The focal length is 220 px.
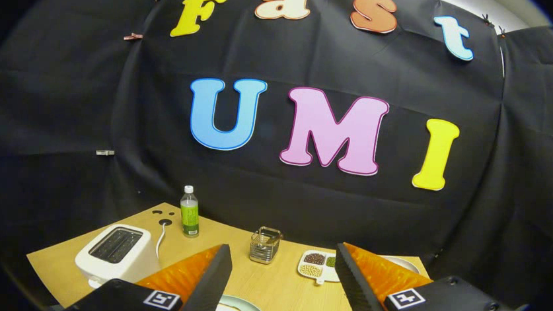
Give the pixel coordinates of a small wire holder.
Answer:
[265,243]

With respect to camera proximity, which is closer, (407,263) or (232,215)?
(407,263)

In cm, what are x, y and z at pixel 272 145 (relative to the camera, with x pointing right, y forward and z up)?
(-1.5, 77.7, 4.1)

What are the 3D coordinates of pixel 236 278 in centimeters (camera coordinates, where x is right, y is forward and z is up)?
(-11.5, 50.0, -39.0)

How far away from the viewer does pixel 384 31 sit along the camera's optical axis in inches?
25.20

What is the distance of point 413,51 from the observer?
24.21 inches

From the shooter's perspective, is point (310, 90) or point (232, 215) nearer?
point (310, 90)

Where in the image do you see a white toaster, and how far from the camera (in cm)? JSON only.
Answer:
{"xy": [117, 251], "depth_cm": 31.5}

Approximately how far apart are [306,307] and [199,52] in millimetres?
1127

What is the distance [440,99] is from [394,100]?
0.201 meters

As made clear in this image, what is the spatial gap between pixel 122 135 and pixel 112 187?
0.339m

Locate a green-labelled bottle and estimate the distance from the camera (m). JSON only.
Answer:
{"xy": [189, 211], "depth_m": 0.676}

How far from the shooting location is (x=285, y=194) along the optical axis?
0.783 m

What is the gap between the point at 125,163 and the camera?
3.136 feet

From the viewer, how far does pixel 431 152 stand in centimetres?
64.4

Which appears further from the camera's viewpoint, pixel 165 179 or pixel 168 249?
pixel 165 179

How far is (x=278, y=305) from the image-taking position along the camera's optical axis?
40.7 cm

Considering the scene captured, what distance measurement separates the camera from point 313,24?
27.41 inches

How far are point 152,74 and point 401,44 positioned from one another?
114.6 centimetres

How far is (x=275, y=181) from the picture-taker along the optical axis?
0.788 m
